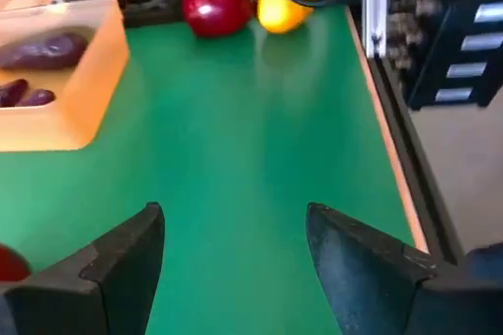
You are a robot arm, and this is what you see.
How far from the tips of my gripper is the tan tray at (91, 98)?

Something like 0.258 m.

